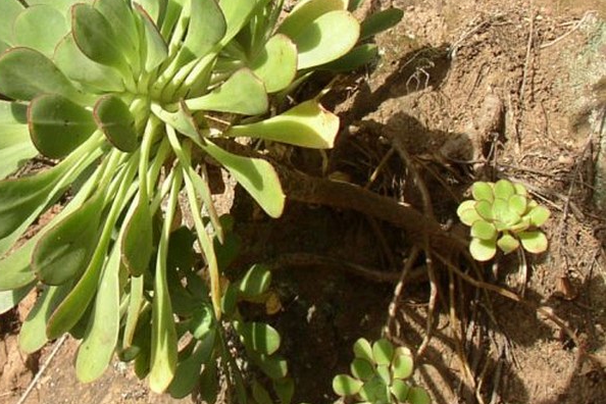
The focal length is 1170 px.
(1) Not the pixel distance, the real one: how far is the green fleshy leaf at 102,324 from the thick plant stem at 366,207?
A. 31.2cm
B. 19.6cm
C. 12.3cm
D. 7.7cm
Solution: B. 19.6cm
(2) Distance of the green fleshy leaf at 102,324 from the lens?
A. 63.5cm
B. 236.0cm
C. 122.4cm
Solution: A. 63.5cm
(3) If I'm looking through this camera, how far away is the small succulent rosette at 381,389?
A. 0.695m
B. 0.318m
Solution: A. 0.695m
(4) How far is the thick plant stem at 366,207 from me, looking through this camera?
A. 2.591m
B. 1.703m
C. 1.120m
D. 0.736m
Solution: D. 0.736m
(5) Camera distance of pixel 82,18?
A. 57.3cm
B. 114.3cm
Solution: A. 57.3cm
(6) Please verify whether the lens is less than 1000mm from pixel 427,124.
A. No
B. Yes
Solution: B. Yes
